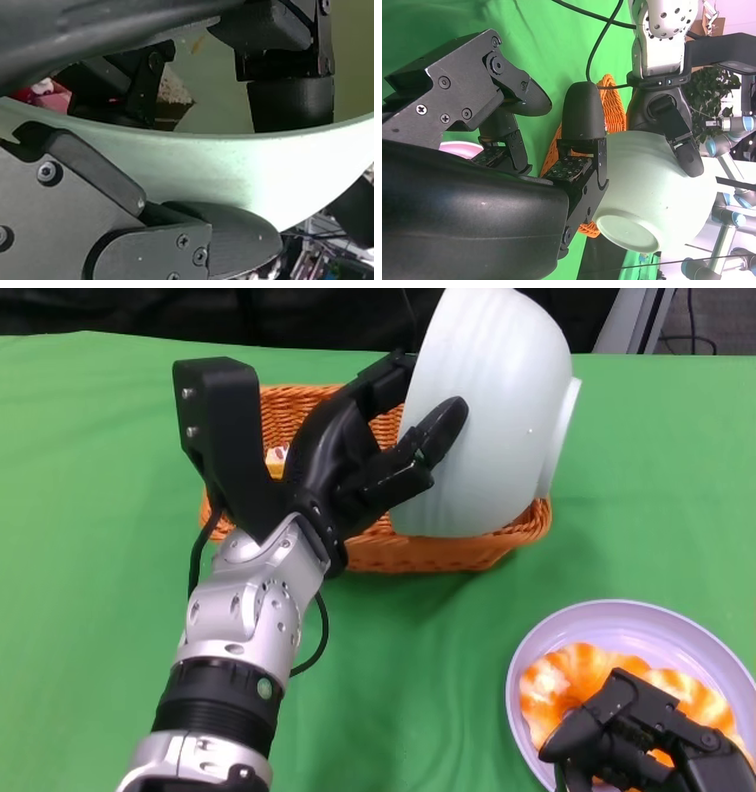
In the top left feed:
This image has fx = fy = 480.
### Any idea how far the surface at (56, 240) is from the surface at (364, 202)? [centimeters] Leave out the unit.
214

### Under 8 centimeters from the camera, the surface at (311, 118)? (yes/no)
No

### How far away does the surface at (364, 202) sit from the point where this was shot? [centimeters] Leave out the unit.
205

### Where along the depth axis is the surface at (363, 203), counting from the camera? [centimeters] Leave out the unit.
204

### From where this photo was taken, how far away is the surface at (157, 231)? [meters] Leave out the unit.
0.11

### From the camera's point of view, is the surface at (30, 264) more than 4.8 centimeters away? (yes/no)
Yes

